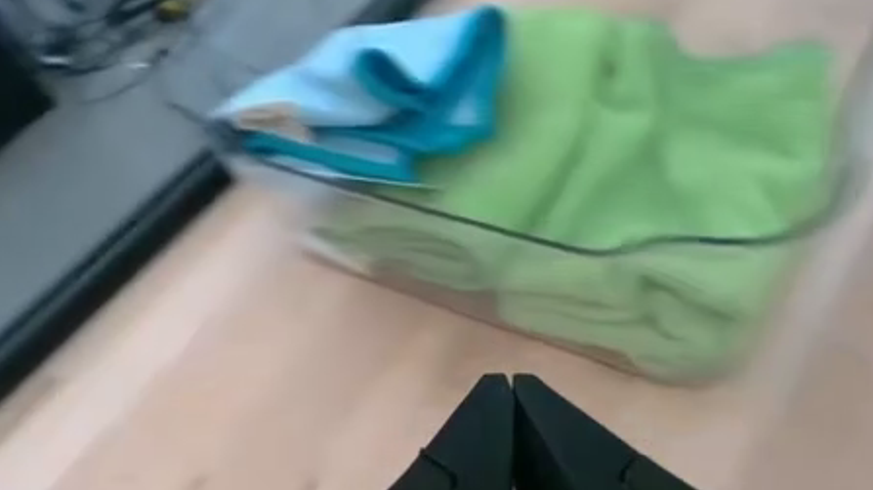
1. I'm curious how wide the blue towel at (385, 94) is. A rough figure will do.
11 centimeters or so.
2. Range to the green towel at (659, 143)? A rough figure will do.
About 27 centimeters from the camera.
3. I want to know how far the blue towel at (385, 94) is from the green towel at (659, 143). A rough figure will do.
Roughly 12 centimeters in a straight line.
